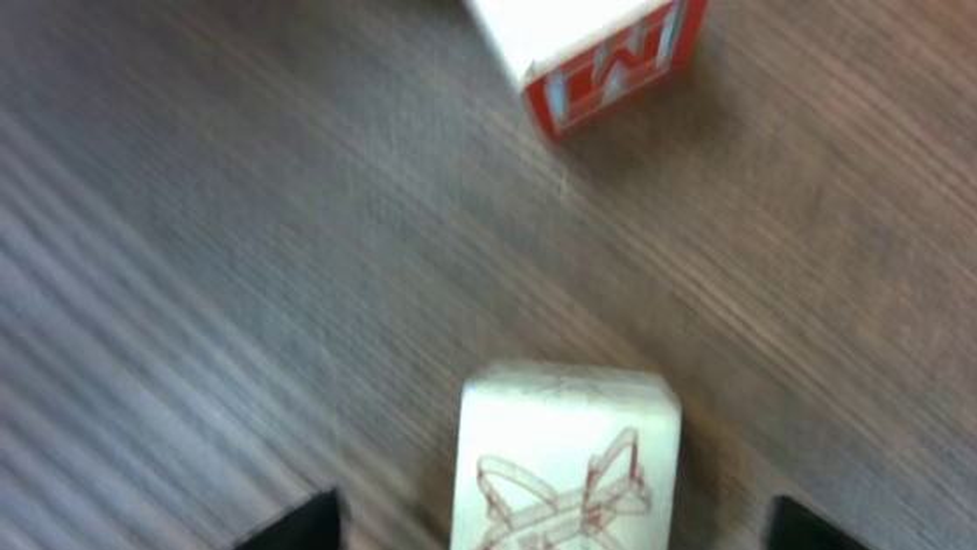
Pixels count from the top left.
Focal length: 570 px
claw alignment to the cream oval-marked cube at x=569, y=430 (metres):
0.002 right, 0.025 up
